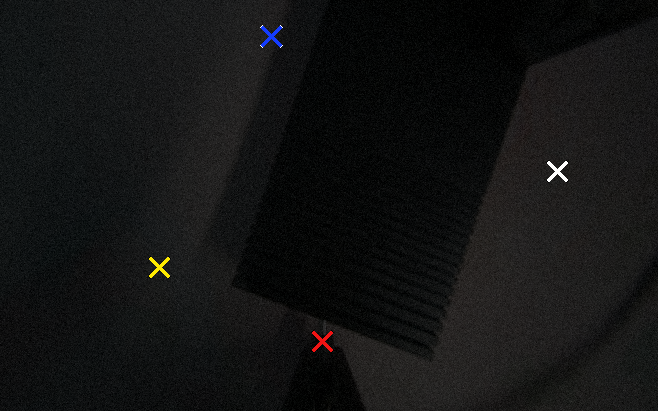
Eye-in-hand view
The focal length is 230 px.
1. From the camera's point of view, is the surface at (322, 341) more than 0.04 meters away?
yes
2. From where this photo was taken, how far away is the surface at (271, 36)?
0.096 meters
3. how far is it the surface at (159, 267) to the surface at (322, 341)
0.074 meters
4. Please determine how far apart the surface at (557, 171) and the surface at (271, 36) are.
0.133 meters
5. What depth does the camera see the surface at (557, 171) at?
0.099 meters
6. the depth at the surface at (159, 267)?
0.097 meters
